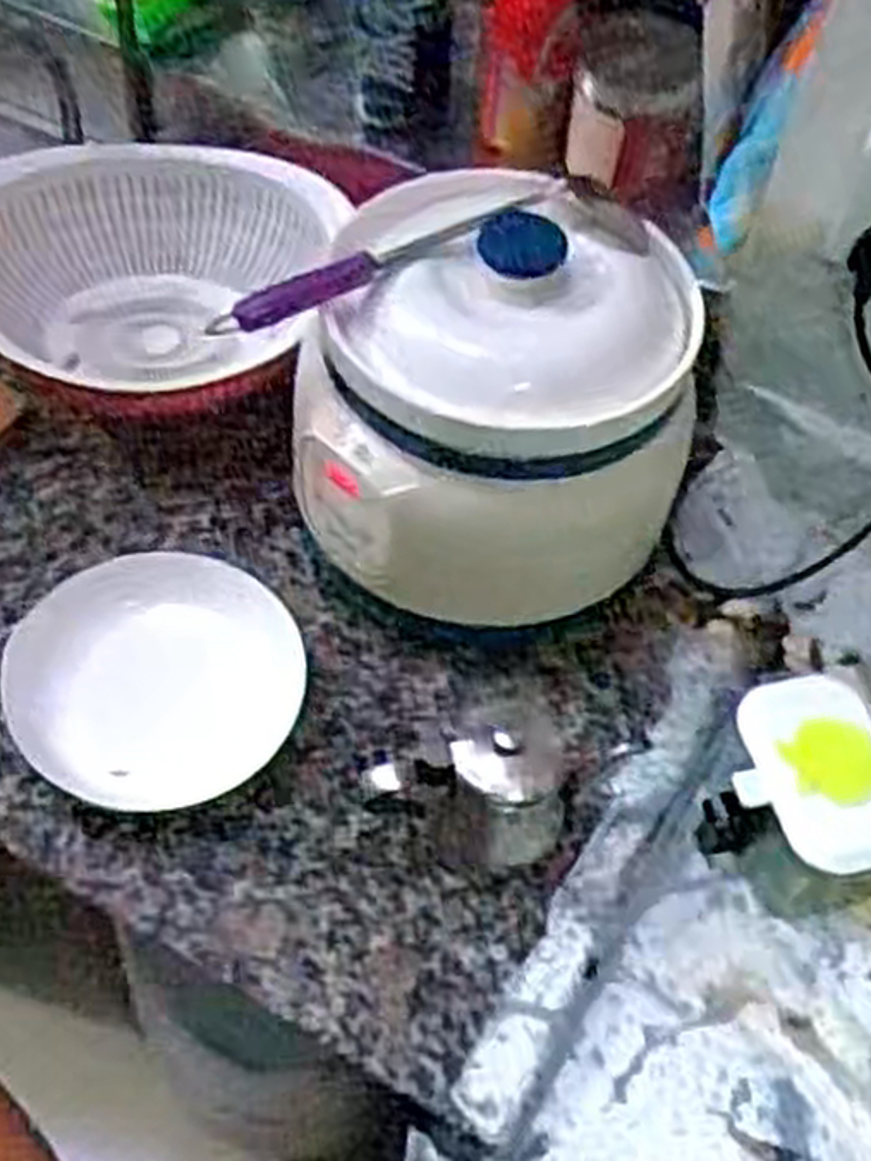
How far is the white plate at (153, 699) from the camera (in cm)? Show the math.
Edges: (0, 681), (307, 681)
Real size ≈ 18.3 cm
Apparent size = 307 - 0 = 307 px
Focal length ≈ 1320 px
Distance = focal length · real size / apparent size = 1320 · 18.3 / 307 = 78.7 cm
